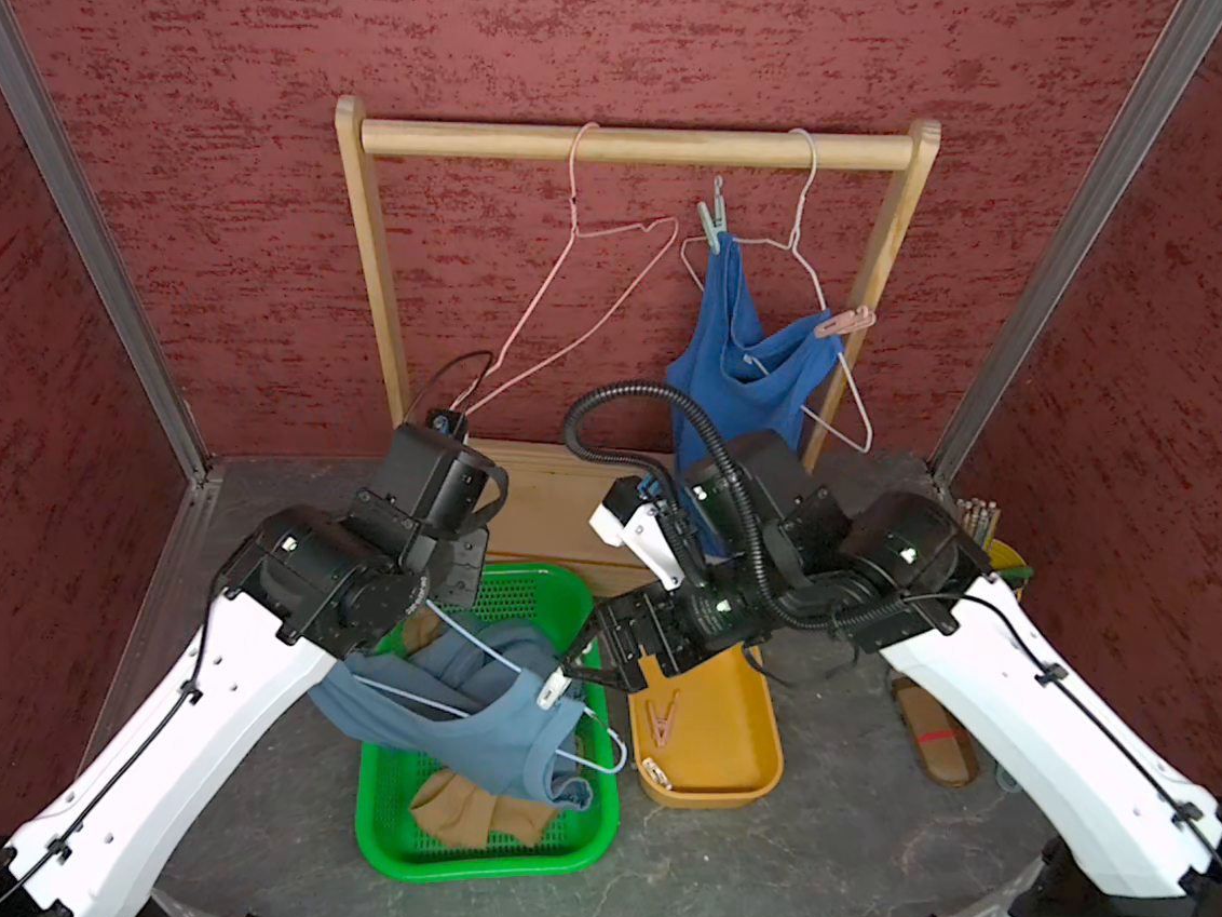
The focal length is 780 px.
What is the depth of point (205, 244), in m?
0.983
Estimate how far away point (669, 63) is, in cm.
81.4
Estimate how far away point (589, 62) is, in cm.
81.2
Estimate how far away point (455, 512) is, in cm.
50.4
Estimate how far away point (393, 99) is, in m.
0.844
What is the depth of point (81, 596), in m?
0.948
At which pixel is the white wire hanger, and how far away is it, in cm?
(866, 447), 74.4 cm
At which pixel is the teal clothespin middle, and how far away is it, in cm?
(716, 229), 86.6 cm
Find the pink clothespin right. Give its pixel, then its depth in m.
(849, 321), 0.727 m
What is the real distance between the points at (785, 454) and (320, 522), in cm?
28.6
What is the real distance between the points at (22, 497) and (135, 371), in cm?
31.2
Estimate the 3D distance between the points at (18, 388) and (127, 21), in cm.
39.3
